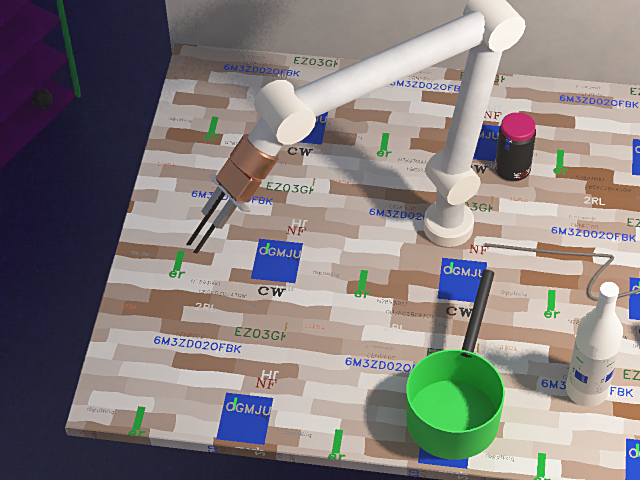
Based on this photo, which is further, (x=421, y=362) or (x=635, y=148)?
(x=635, y=148)

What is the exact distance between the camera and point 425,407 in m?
2.710

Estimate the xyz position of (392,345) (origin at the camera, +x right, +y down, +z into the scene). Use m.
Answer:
(0.134, 0.194, 2.799)

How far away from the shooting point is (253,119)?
124.26 inches

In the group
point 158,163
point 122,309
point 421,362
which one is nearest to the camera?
point 421,362

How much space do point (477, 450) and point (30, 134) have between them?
199.1cm

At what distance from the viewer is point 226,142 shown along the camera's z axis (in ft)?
10.228

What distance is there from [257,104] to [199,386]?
56.0 centimetres

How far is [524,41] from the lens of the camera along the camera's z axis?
3.148m

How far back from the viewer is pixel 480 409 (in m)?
2.706

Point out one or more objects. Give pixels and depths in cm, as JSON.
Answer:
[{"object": "jar", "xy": [515, 146], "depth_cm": 295.3}]

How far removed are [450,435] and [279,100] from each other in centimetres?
63.9

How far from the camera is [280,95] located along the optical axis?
2.477 metres

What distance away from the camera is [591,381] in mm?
2647

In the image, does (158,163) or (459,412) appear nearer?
(459,412)

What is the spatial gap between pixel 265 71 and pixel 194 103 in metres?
0.173

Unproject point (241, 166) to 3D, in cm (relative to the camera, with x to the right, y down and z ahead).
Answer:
(-12.9, -12.1, 250.4)

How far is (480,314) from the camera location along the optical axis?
8.886ft
